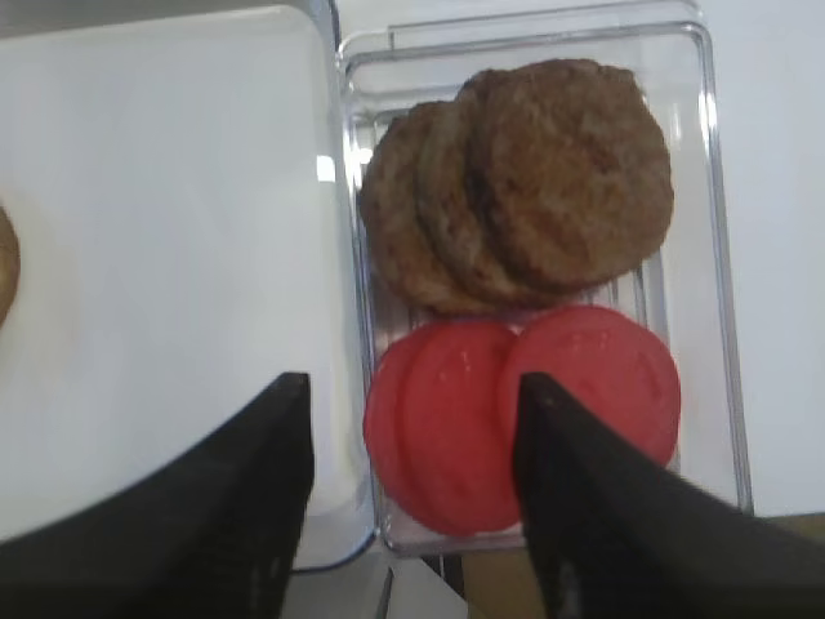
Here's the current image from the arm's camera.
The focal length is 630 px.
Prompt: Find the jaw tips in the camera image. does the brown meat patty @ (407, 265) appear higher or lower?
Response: higher

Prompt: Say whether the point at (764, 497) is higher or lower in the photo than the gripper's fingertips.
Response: lower

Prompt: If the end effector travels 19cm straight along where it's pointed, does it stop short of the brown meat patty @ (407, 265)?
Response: no

